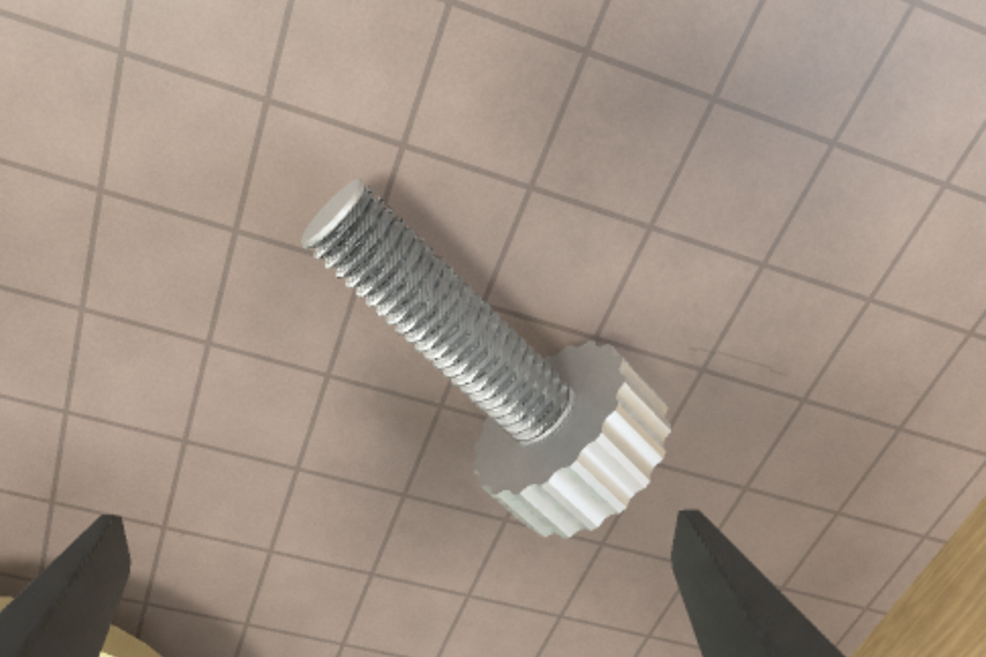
<question>4 cm forward along the gripper axis — would that still leave it short of the bolt? (Y/N)</question>
<answer>Y</answer>
<question>Are the gripper and the bolt aligned to within 3 cm? (Y/N)</question>
<answer>N</answer>
